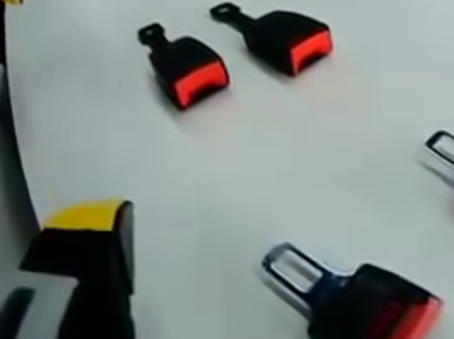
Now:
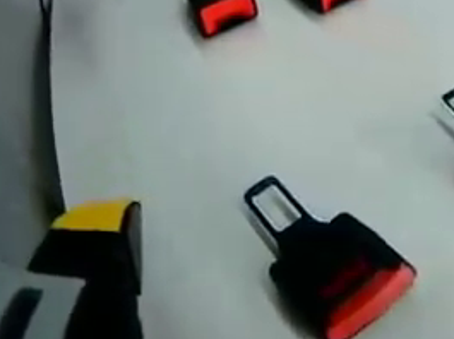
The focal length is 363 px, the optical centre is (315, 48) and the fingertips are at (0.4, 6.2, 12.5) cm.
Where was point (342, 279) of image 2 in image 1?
[379, 323]
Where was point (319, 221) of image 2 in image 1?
[342, 276]
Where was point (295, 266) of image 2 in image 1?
[330, 321]
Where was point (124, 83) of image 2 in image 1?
[104, 163]
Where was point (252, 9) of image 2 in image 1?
[224, 77]
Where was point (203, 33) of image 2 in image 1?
[177, 105]
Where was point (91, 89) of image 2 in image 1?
[70, 172]
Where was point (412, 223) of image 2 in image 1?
[422, 261]
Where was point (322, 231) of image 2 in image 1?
[348, 284]
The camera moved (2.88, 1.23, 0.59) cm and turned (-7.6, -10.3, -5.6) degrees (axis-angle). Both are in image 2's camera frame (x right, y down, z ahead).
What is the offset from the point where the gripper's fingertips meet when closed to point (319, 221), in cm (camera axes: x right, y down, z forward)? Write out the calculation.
Same point in image 1: (342, 276)
Lens distortion: large, but it has little effect on this depth
Without the rotation = (342, 276) rotated by (7.6, 10.3, 5.6) degrees = (385, 223)
Parallax in x = 385 - 319 = 66 px
Pixels from centre = 385 - 315 = 70 px
Depth = (focal length * move right - pixels from centre * move ahead) / parallax = (363 * 2.88 - 70 * 0.59) / 66 = (1045.44 - 41.3) / 66 = 1004.14 / 66 = 15.2 cm
Right of the camera ≈ 0.2 cm
Down from the camera ≈ 7.8 cm
Offset = (right, down, depth) - fingertips = (0.2, 7.8, 15.2) - (0.4, 6.2, 12.5) = (-0.2, 1.6, 2.7) cm
Between the fingers? no
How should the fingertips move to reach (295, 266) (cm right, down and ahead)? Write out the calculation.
Same point in image 1: (330, 321)
Lens distortion: large, but it has little effect on this depth
Without the rotation = (330, 321) rotated by (7.6, 10.3, 5.6) degrees = (369, 259)
Parallax in x = 369 - 295 = 74 px
Pixels from centre = 369 - 315 = 54 px
Depth = (focal length * move right - pixels from centre * move ahead) / parallax = (363 * 2.88 - 54 * 0.59) / 74 = (1045.44 - 31.86) / 74 = 1013.58 / 74 = 13.7 cm
Right of the camera ≈ -0.9 cm
Down from the camera ≈ 9.4 cm
Offset = (right, down, depth) - fingertips = (-0.9, 9.4, 13.7) - (0.4, 6.2, 12.5) = (-1.3, 3.2, 1.2) cm
Between the fingers? no
